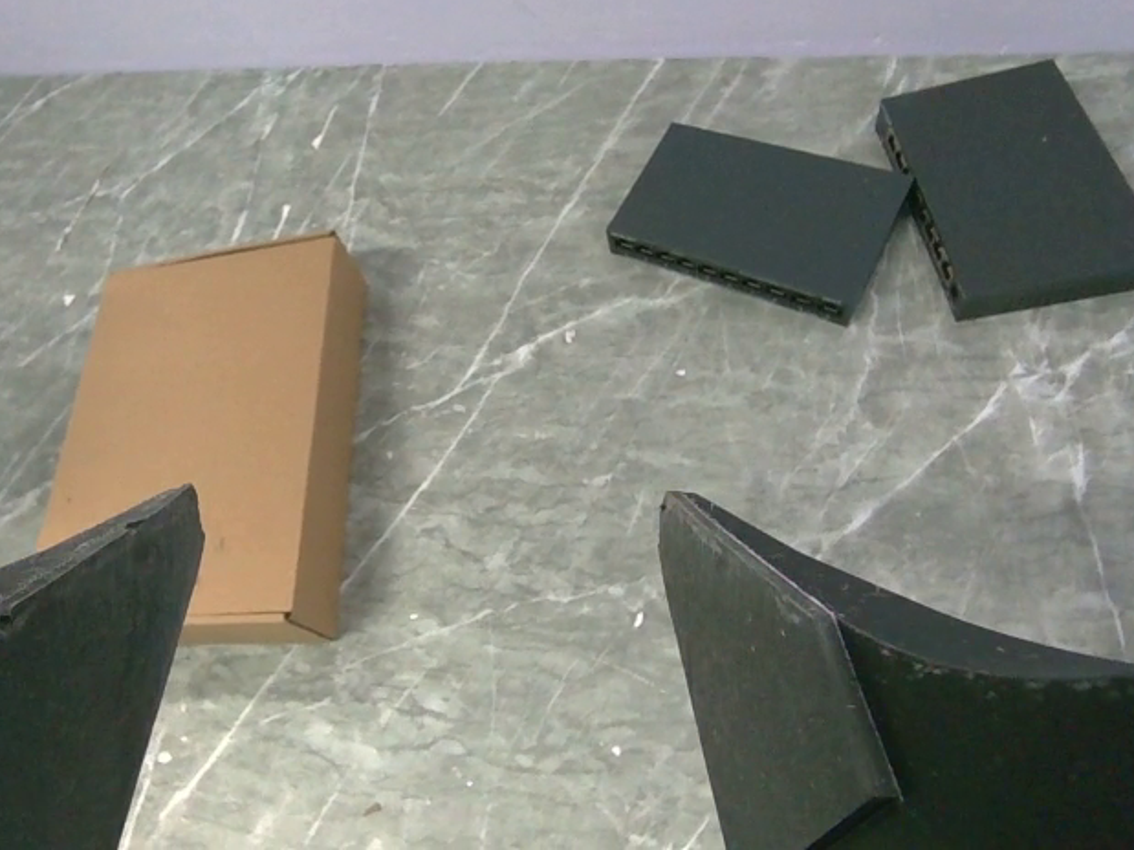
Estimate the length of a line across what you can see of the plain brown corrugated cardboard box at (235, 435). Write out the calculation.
Real span ≈ 19.1 cm
Opposite edges: (69, 421), (350, 445)
Span in the image = √((350 − 69)² + (445 − 421)²) = 282 px
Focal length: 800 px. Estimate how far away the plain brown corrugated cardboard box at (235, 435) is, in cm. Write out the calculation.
Depth = focal length × real span / span in the image = 800 × 19.1 / 282 = 54.2 cm
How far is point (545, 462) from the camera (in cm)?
48.8
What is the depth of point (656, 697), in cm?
41.2
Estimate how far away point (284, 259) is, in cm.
53.8
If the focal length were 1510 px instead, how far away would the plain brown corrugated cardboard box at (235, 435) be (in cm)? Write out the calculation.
Depth = focal length × real span / span in the image = 1510 × 19.1 / 282 = 102.3 cm
